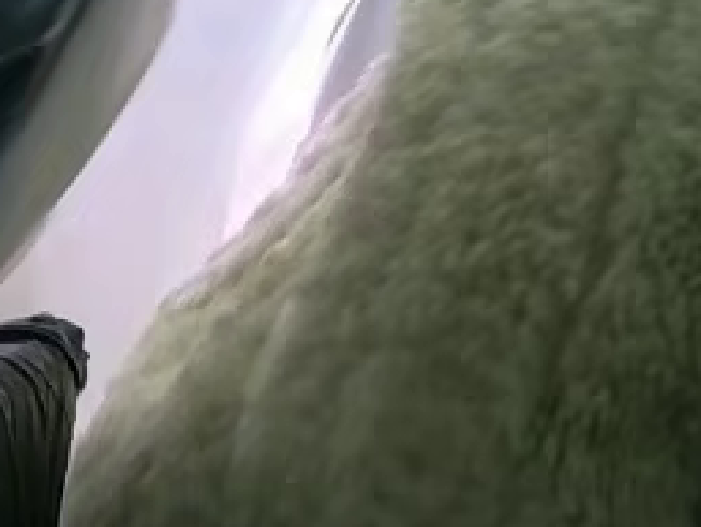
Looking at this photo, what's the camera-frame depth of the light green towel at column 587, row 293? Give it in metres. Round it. 0.07 metres.
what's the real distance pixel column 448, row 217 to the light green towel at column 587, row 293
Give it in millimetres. 10 millimetres.
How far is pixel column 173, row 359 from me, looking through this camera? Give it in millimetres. 88 millimetres.
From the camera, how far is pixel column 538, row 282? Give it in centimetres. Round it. 7 centimetres.
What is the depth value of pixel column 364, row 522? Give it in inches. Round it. 3 inches.
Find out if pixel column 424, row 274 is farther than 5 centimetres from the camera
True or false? True.
